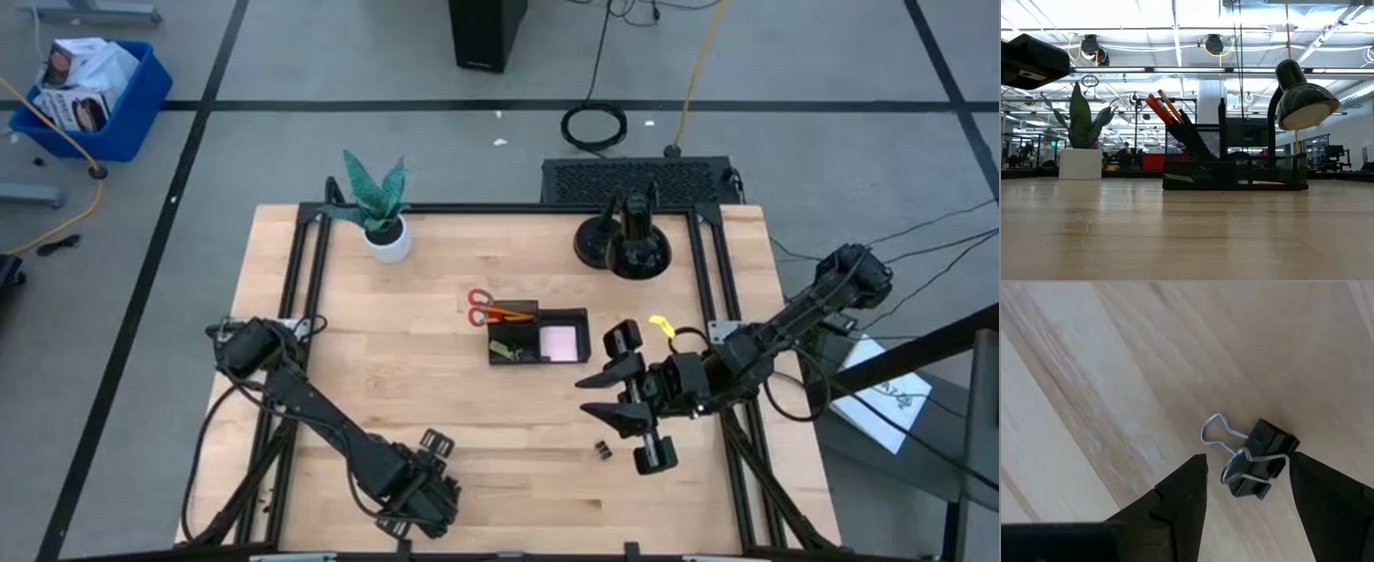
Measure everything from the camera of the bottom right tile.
The left/right gap between the gripper fingers and the small black binder clip near (1260, 462) measures 7 mm right.
The remaining forward travel before the fingers are even with the small black binder clip near (1260, 462) is 7 mm.
In the gripper's frame, the small black binder clip near (1260, 462) sits relative to its pointing line, up or down, at 4 mm down.
